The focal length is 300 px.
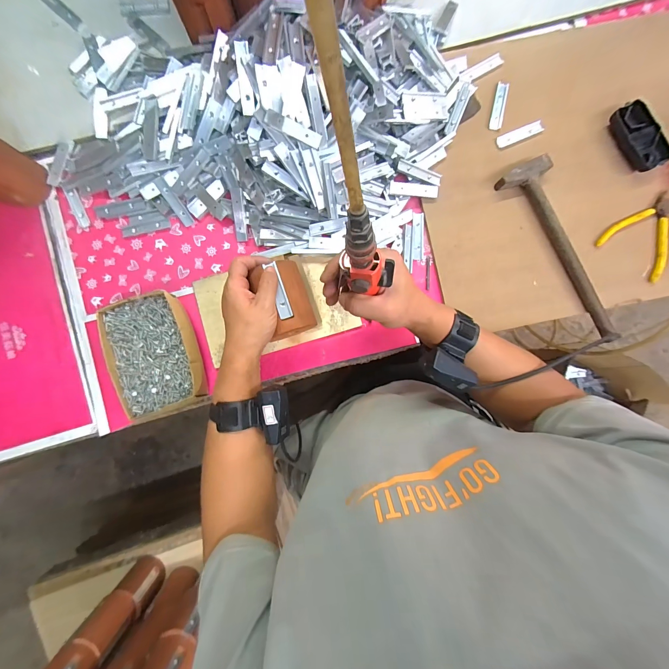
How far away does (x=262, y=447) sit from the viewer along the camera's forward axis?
0.386m

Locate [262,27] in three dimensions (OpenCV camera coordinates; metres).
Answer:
(-0.094, -0.401, 0.394)

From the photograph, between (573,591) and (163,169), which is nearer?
(573,591)

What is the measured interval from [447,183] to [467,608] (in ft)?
1.723

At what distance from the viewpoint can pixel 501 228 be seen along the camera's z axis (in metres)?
0.495

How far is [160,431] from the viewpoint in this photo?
1.055 meters

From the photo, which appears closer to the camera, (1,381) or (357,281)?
(357,281)

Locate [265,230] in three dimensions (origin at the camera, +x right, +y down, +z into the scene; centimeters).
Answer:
(-11.1, -16.7, 48.7)

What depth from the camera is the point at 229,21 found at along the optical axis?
16.68 inches

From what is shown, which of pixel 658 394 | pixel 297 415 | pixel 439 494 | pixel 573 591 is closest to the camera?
pixel 573 591

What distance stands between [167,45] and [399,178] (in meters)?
0.428

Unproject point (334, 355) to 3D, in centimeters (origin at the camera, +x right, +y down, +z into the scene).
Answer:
(0.0, 3.4, 49.0)

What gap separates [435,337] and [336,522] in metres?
0.229

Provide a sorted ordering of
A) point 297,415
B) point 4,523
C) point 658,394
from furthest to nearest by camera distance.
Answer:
point 4,523 → point 658,394 → point 297,415

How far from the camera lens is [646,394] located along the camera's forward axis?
831 mm

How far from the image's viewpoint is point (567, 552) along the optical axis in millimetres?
188

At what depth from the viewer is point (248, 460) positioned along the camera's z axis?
375mm

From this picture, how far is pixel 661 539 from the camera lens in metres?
0.183

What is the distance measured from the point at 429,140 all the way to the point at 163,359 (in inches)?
20.90

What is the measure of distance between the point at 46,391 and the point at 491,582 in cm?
62.1

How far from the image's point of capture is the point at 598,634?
0.152 meters

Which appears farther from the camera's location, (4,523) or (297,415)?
(4,523)

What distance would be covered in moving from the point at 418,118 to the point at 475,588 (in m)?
0.567
